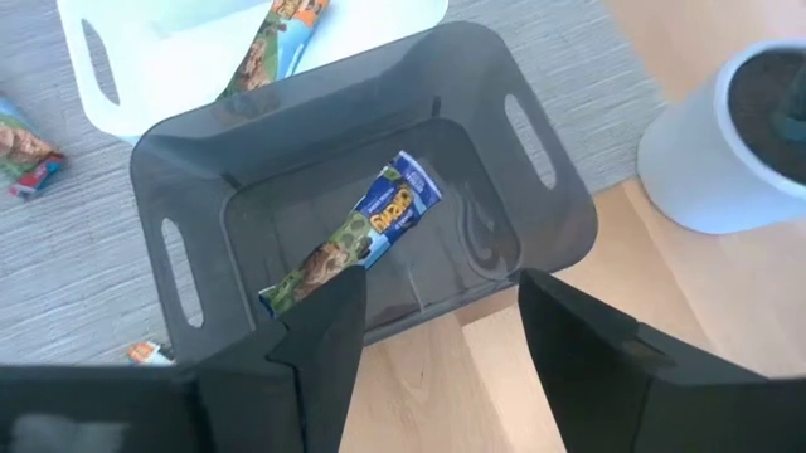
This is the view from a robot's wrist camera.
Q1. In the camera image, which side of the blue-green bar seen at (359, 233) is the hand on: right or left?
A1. right

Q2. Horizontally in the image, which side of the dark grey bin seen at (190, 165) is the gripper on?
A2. right

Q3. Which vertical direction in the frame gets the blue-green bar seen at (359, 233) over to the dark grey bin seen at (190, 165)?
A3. up

